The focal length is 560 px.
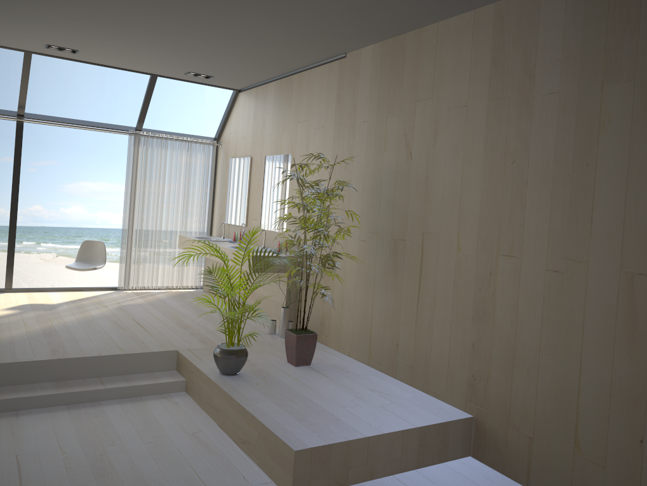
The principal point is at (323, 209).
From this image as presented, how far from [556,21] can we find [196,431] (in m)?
3.48

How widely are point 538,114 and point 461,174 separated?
699 mm

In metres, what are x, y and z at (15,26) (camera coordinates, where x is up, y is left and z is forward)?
(1.69, 2.86, 5.20)

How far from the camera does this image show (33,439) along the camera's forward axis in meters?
3.47

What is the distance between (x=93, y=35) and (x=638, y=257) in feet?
16.0

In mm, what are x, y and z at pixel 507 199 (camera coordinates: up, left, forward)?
(62, -1172, 3572)

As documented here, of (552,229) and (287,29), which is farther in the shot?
(287,29)

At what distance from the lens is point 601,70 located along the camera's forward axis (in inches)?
121

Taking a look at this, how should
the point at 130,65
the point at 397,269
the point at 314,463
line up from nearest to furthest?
the point at 314,463 → the point at 397,269 → the point at 130,65

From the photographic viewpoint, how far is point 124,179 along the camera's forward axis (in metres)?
16.9

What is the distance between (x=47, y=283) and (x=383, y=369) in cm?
1445

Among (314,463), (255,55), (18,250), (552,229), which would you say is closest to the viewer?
(314,463)

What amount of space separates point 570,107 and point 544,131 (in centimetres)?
21

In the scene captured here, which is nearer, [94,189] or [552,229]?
[552,229]

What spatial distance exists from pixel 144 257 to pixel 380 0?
4.95 metres

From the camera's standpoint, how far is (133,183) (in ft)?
24.0

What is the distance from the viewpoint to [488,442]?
359cm

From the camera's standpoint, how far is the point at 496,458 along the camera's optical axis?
3520 millimetres

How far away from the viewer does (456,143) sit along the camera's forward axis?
157 inches

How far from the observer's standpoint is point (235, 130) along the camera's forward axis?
7453mm

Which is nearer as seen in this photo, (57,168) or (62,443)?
(62,443)

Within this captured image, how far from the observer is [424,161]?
425 cm

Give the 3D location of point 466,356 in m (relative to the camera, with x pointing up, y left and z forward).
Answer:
(-0.99, -0.97, 3.78)
